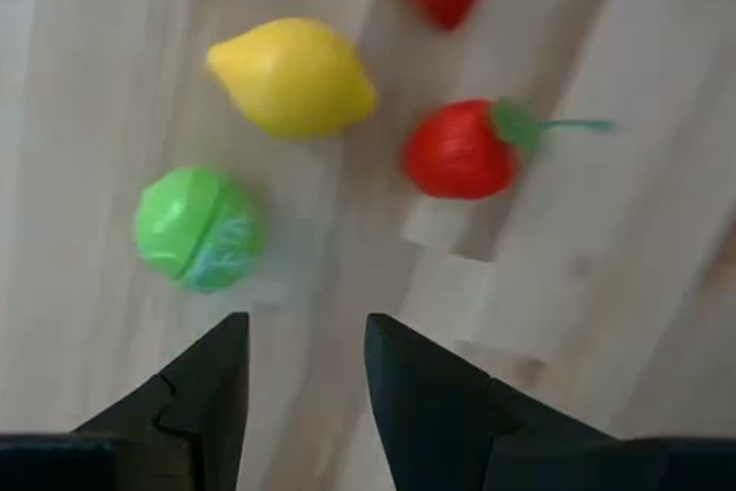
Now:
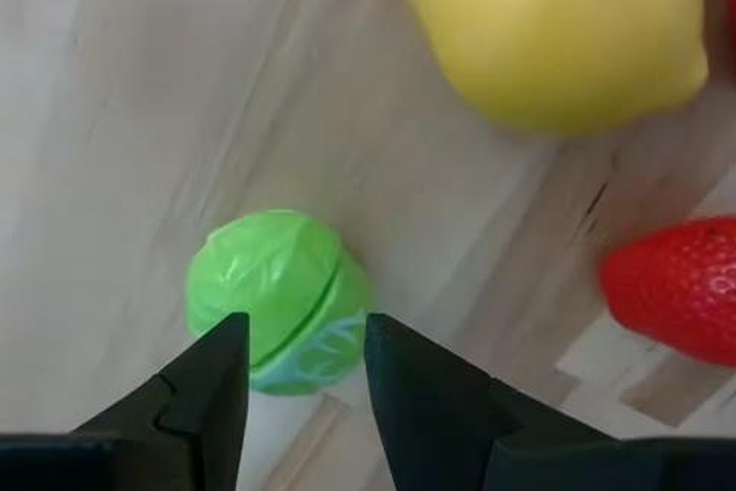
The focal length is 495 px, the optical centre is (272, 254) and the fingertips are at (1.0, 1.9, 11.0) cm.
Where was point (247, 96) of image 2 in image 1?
[151, 105]
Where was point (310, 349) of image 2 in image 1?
[217, 244]
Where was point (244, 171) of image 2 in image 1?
[160, 151]
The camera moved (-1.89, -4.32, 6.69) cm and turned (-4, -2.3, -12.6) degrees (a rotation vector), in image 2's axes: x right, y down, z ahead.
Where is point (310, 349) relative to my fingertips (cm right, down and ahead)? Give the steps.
Same point in image 1: (217, 244)
Lens distortion: small
Without the rotation = (217, 244) rotated by (4, 2.3, 12.6) degrees = (244, 200)
Parallax in y = 200 − 349 = -149 px
Pixels from centre = 200 − 254 = -54 px
Depth = (focal length × move down − pixels from centre × move ahead) / parallax = (495 × (-4.32) − (-54) × 6.69) / (-149) = (-2138.4 − (-361.26)) / (-149) = -1777.14 / (-149) = 11.9 cm
Right of the camera = (x − centre x) × depth / focal length = (310 − 272) × 11.9 / 495 = 0.9 cm
Down from the camera = (y − centre y) × depth / focal length = (349 − 254) × 11.9 / 495 = 2.3 cm
From the fingertips = (right, down, depth) − fingertips = (0.9, 2.3, 11.9) − (1.0, 1.9, 11.0) = (-0.1, 0.4, 0.9) cm
Between the fingers? maybe
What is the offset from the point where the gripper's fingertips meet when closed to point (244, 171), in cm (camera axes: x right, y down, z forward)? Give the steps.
Same point in image 1: (160, 151)
Lens distortion: small
Without the rotation = (160, 151) rotated by (4, 2.3, 12.6) degrees = (208, 95)
Parallax in y = 95 − 171 = -76 px
Pixels from centre = 95 − 254 = -159 px
Depth = (focal length × move down − pixels from centre × move ahead) / parallax = (495 × (-4.32) − (-159) × 6.69) / (-76) = (-2138.4 − (-1063.71)) / (-76) = -1074.69 / (-76) = 14.1 cm
Right of the camera = (x − centre x) × depth / focal length = (244 − 272) × 14.1 / 495 = -0.8 cm
Down from the camera = (y − centre y) × depth / focal length = (171 − 254) × 14.1 / 495 = -2.4 cm
From the fingertips = (right, down, depth) − fingertips = (-0.8, -2.4, 14.1) − (1.0, 1.9, 11.0) = (-1.8, -4.3, 3.1) cm
Between the fingers? no
